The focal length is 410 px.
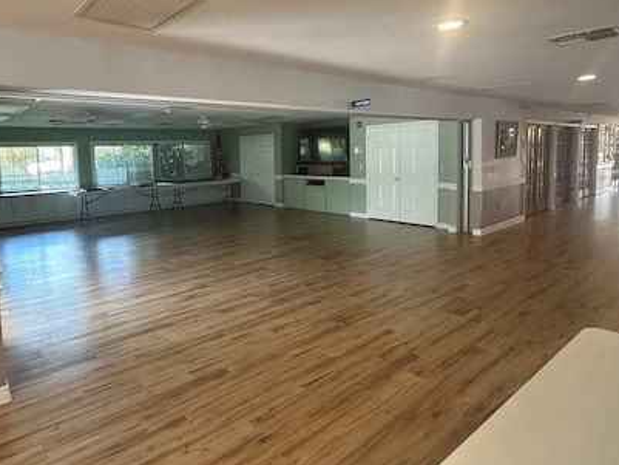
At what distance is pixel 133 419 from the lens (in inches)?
97.9

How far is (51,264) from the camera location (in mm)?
5557

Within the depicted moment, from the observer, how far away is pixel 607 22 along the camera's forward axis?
287cm

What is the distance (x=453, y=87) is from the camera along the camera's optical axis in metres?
5.67

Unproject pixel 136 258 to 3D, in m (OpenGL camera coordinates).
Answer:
(-2.62, -0.38, -5.96)

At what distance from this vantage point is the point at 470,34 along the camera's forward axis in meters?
3.00

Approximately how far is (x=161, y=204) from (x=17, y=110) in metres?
5.79

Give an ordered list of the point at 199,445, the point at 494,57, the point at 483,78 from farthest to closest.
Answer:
the point at 483,78 > the point at 494,57 > the point at 199,445

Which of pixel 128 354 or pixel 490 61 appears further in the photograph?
pixel 490 61

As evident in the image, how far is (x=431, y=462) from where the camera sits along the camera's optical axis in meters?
2.31

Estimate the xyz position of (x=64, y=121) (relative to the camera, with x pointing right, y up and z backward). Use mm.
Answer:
(-5073, 2284, -7664)

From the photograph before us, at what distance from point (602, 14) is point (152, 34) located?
2.80 m

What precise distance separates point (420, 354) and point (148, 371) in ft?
6.68

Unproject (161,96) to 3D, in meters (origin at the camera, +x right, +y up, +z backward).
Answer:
(-1.16, 1.06, -2.99)

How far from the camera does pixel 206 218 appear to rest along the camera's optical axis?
948 centimetres

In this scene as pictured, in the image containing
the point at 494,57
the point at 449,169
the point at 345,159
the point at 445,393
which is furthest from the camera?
the point at 345,159

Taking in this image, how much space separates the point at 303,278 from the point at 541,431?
4.09m

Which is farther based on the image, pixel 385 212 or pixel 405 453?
pixel 385 212

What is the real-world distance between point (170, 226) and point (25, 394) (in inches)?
239

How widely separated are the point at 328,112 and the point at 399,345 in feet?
8.13

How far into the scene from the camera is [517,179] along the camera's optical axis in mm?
8789

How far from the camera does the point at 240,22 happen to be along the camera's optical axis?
7.74 ft

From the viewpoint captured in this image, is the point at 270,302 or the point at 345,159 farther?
the point at 345,159
